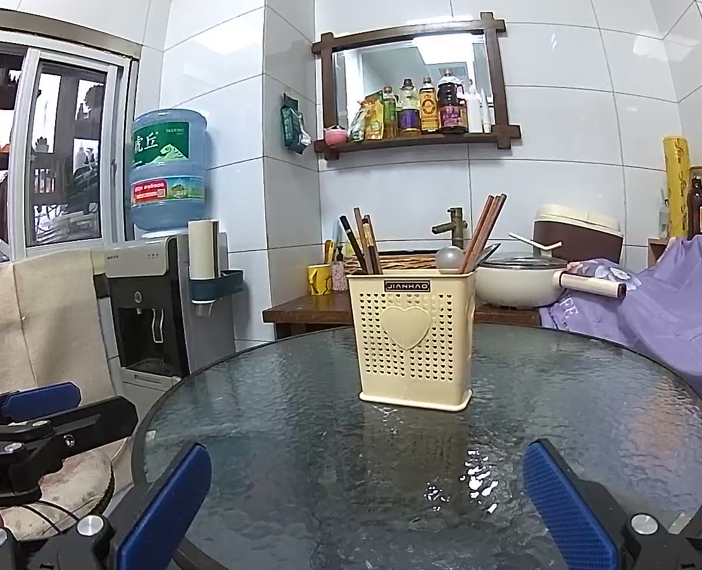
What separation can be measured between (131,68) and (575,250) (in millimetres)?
1685

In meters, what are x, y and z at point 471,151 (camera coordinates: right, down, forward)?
(0.437, -0.504, 1.339)

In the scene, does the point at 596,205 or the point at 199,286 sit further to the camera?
the point at 596,205

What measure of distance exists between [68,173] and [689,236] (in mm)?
2016

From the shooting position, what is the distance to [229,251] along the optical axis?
126.0 cm

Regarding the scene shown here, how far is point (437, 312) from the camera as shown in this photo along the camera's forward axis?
411mm

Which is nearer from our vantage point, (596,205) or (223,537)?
(223,537)

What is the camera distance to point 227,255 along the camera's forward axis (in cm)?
126.1

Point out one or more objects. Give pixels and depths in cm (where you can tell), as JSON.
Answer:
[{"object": "cream perforated utensil holder", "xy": [415, 342], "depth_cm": 42.8}, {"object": "pot", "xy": [518, 282], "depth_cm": 91.8}, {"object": "water dispenser", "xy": [157, 301]}, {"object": "pale spoon", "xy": [452, 258], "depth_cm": 46.4}, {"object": "round glass table", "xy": [366, 522]}]

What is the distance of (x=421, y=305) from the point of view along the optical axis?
418 mm

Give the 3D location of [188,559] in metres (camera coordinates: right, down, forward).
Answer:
(-0.113, 0.179, 0.196)

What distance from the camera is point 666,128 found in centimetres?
103.6

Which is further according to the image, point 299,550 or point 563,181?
point 563,181

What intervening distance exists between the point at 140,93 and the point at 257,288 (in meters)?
0.922

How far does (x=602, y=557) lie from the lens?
56 millimetres

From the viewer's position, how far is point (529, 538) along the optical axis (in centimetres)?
20.4

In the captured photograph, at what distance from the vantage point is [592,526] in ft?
0.209

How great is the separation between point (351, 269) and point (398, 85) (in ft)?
2.672
